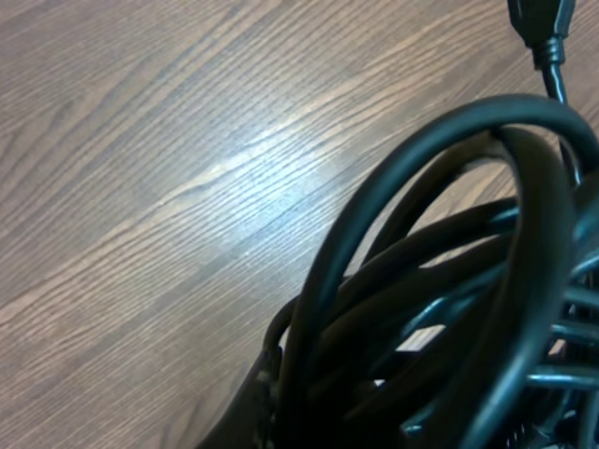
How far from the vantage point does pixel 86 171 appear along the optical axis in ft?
1.202

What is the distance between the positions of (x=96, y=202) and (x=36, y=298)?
0.094 meters

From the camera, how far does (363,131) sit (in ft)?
1.296

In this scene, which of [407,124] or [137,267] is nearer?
[137,267]

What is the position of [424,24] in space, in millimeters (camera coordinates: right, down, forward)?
(131, -208, 414)

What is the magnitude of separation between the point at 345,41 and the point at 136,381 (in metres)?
0.370

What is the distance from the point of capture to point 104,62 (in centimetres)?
37.8

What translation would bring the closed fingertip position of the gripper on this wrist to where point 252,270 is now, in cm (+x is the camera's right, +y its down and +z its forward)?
(-4.6, 0.7, 27.6)

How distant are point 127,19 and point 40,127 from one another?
128 mm

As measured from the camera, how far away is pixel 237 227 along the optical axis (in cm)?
37.4

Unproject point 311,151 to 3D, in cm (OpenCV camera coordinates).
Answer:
(1.2, -7.0, 38.8)

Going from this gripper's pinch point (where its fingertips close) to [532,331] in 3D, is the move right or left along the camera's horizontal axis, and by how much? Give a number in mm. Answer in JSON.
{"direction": "right", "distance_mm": 24}

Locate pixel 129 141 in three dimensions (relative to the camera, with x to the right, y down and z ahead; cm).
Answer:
(-15.3, -7.5, 37.2)

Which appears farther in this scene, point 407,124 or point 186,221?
point 407,124

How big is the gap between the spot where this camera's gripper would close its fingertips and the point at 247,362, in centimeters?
28.6

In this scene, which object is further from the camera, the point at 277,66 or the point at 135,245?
the point at 277,66

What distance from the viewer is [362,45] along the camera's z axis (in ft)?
1.326

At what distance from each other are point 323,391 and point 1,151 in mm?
400

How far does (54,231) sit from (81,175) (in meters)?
0.054

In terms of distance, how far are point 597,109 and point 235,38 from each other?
1.285 ft

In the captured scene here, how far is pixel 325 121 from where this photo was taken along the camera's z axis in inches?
15.44

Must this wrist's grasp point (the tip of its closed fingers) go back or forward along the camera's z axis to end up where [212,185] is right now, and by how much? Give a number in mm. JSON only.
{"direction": "forward", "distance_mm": 281}

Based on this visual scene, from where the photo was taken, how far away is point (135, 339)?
0.356 metres

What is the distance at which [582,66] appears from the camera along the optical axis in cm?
42.7

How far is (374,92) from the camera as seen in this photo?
40.0cm
